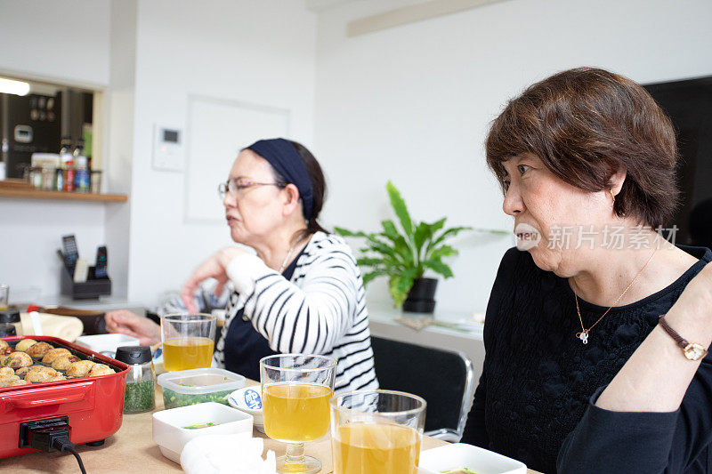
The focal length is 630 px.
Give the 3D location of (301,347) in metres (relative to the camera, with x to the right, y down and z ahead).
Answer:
(-0.13, 0.26, 1.46)

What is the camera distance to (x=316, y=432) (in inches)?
36.2

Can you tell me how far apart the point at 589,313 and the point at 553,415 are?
0.70 ft

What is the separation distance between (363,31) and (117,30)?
1.60 metres

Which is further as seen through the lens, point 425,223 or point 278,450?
point 425,223

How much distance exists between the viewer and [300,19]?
4656mm

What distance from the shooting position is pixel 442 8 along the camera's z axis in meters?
3.87

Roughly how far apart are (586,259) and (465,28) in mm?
2921

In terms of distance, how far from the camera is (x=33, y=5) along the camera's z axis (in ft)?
12.1

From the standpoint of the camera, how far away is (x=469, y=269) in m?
3.73

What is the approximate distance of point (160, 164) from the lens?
156 inches

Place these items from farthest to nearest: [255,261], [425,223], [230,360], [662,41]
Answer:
[425,223], [662,41], [230,360], [255,261]

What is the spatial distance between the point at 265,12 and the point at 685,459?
13.6 feet

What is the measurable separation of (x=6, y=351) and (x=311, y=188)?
1050mm

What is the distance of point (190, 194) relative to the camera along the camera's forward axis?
13.5 ft

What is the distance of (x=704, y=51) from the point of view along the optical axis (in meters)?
2.80

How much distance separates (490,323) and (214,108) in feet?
10.5

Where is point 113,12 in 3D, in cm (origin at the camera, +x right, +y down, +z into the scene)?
(-154, -143, 402)

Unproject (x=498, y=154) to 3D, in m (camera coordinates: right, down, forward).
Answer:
(0.28, -0.16, 1.24)

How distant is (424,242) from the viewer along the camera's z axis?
3.78 meters

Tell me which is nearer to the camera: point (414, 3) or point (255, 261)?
point (255, 261)

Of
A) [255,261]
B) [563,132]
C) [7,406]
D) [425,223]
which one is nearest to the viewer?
[7,406]

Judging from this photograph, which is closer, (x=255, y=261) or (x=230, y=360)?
(x=255, y=261)
